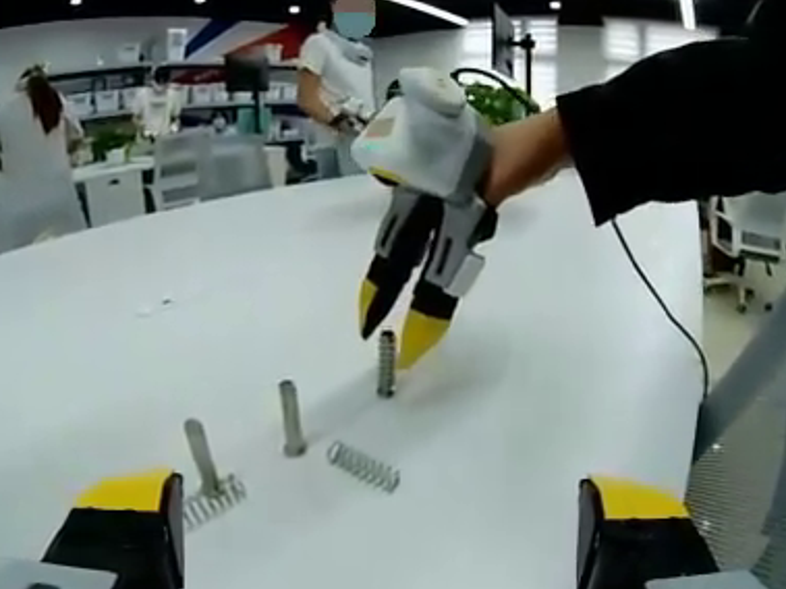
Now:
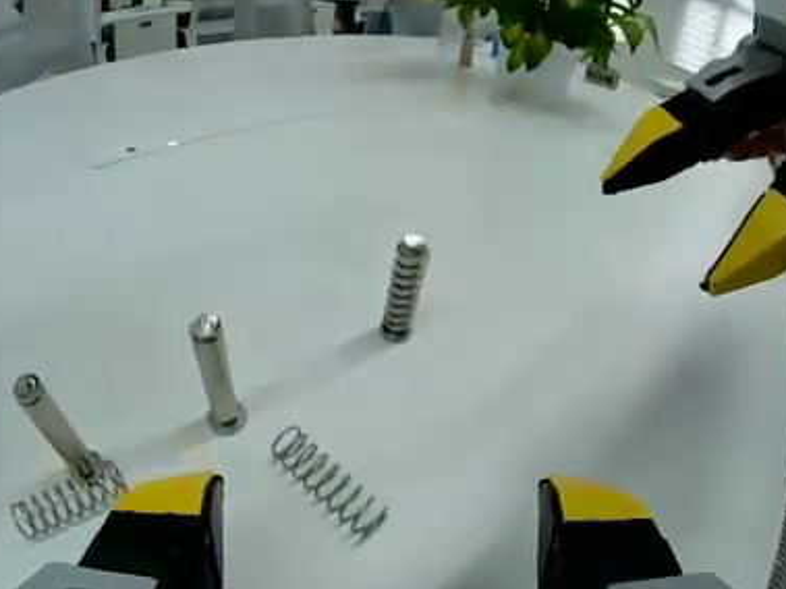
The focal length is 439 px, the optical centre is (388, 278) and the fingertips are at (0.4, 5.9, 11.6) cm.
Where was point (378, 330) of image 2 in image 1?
[375, 392]
